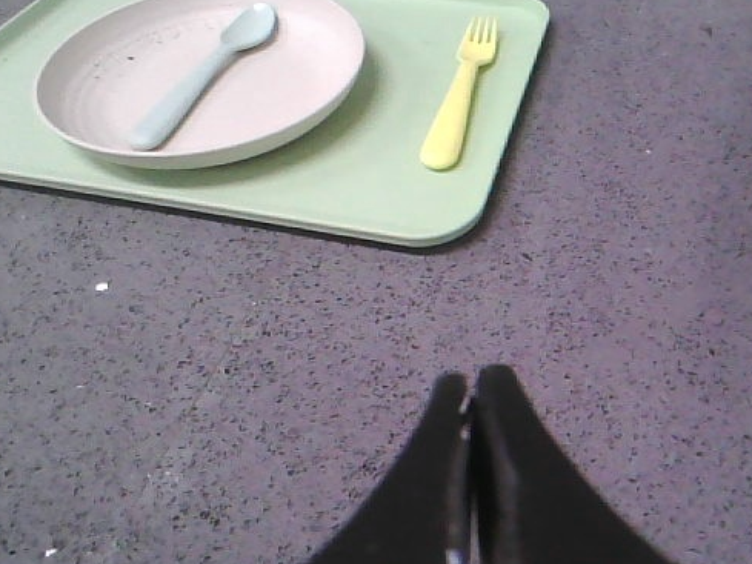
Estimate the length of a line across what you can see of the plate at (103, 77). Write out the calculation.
Real size ≈ 19.2 cm
Opposite edges: (37, 104), (363, 49)
Size in pixels = √((363 − 37)² + (104 − 49)²) = 331 px
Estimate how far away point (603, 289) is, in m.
0.366
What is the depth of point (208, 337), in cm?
35.0
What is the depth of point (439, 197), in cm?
41.4
